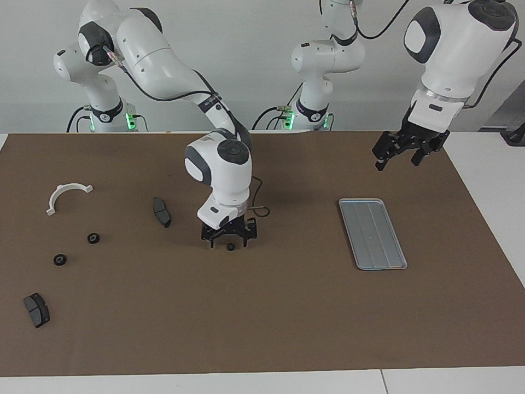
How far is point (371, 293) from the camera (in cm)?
89.7
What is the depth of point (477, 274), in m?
0.94
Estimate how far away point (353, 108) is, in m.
1.99
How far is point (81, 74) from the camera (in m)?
1.09
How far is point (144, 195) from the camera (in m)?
1.08
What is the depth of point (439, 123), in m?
0.58
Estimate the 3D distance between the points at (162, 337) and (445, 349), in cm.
69.5
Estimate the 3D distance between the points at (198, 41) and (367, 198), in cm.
108.2
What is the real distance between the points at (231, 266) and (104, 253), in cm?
36.2
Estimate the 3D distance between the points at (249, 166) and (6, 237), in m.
0.75
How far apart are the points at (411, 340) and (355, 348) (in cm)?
15.0
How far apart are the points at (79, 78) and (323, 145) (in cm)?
86.6
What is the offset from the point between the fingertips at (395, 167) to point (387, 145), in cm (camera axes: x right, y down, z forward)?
-6.1, -3.7, -8.3
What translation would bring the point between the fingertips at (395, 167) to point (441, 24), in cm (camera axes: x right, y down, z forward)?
-3.4, -22.4, -20.6
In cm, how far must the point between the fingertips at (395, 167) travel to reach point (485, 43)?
31.2
